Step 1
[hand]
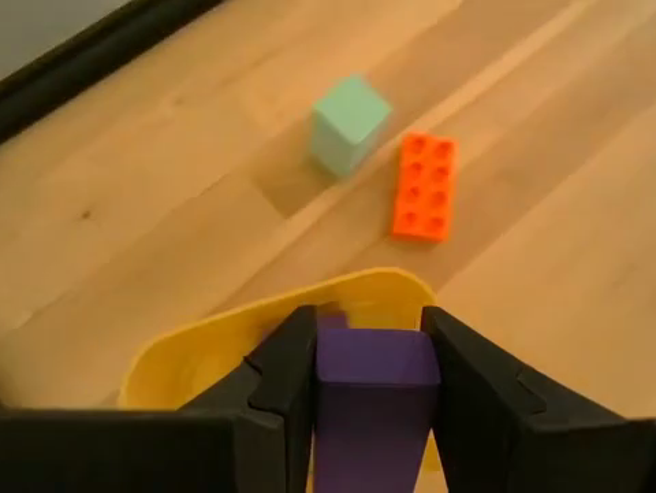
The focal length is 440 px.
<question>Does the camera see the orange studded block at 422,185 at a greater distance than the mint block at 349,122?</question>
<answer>yes</answer>
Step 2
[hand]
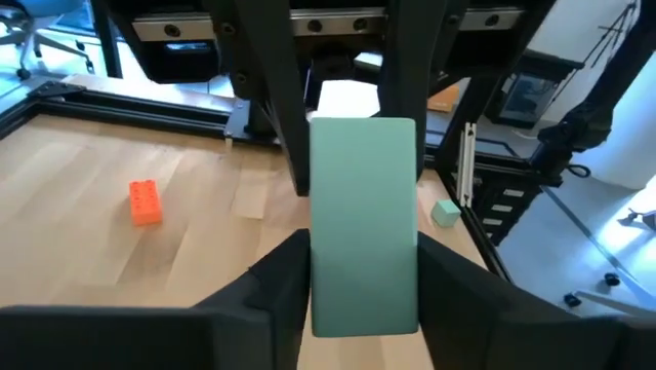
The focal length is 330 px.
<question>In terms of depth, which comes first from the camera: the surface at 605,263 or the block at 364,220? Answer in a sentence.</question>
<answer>Between the surface at 605,263 and the block at 364,220, the one that comes first in depth is the block at 364,220.</answer>
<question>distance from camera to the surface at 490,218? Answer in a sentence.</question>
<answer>The distance between the lens and the surface at 490,218 is 0.75 meters.</answer>
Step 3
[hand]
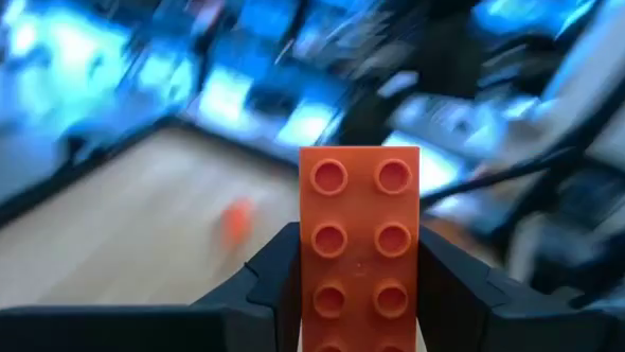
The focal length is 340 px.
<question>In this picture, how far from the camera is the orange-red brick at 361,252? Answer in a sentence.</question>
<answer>The orange-red brick at 361,252 lies at roughly 0.09 meters from the camera.</answer>
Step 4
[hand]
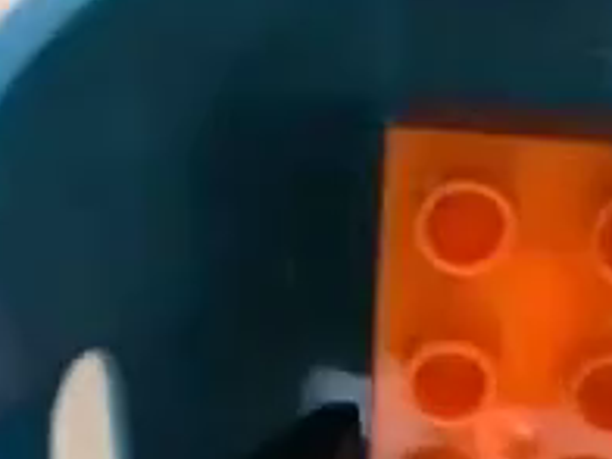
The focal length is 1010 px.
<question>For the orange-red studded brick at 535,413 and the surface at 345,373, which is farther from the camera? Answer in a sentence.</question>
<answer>In this photo, of the orange-red studded brick at 535,413 and the surface at 345,373, the more distant one is the surface at 345,373.</answer>
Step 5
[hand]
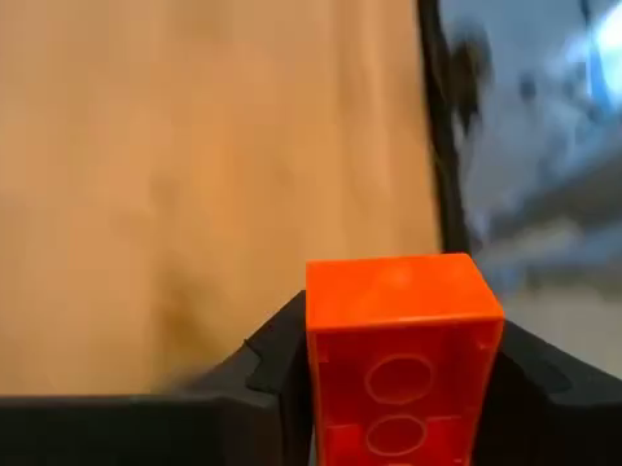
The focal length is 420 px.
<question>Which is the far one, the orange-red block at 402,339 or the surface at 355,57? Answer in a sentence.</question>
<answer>Of the orange-red block at 402,339 and the surface at 355,57, the more distant from the viewpoint is the surface at 355,57.</answer>
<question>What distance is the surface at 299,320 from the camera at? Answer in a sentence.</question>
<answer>The camera sees the surface at 299,320 at a depth of 0.08 meters.</answer>
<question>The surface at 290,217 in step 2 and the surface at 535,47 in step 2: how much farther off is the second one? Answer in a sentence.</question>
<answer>The extra depth of the surface at 535,47 in step 2 over the surface at 290,217 in step 2 is 2.45 meters.</answer>
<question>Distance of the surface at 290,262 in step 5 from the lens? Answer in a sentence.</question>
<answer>The z-distance from the camera to the surface at 290,262 in step 5 is 0.34 meters.</answer>
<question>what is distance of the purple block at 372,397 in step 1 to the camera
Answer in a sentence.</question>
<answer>The purple block at 372,397 in step 1 is at a depth of 0.08 meters.</answer>
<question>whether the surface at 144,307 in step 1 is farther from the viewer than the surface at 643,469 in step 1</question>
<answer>yes</answer>
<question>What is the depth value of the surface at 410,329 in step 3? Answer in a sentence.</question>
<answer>Relative to the camera, the surface at 410,329 in step 3 sits at a depth of 0.09 meters.</answer>
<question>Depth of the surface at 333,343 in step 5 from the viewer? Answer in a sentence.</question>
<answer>From where the picture was taken, the surface at 333,343 in step 5 is about 0.07 meters away.</answer>
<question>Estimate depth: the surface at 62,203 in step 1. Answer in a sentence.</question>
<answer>In camera coordinates, the surface at 62,203 in step 1 has a depth of 0.27 meters.</answer>
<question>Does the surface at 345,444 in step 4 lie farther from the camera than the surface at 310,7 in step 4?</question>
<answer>no</answer>
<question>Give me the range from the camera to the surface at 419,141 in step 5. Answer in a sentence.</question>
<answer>The depth of the surface at 419,141 in step 5 is 0.44 meters.</answer>
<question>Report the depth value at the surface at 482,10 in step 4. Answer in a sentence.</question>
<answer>As far as I can tell, the surface at 482,10 in step 4 is 0.12 meters from the camera.</answer>
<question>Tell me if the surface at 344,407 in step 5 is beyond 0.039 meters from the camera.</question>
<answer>yes</answer>
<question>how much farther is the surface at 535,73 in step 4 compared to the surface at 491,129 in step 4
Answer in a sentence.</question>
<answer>Measured from the camera, the surface at 535,73 in step 4 sits behind the surface at 491,129 in step 4 by 0.03 meters.</answer>
